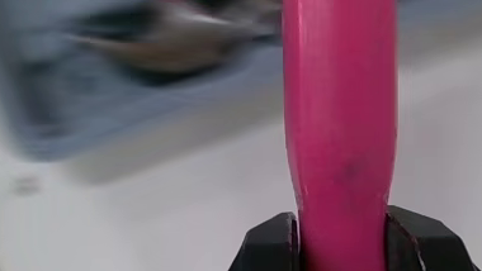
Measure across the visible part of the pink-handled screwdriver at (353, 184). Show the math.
Real span ≈ 1.7 cm
Edge pixels: (294, 184), (390, 184)
Apparent span = 390 - 294 = 96 px
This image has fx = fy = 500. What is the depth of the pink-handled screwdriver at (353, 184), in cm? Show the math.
Distance from the camera = focal length × real span / apparent span = 500 × 1.7 / 96 = 8.9 cm
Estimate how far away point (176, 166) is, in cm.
19.2
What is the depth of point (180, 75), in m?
0.173
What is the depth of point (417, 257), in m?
0.075
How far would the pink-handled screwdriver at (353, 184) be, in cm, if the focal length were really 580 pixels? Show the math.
Distance from the camera = focal length × real span / apparent span = 580 × 1.7 / 96 = 10.3 cm
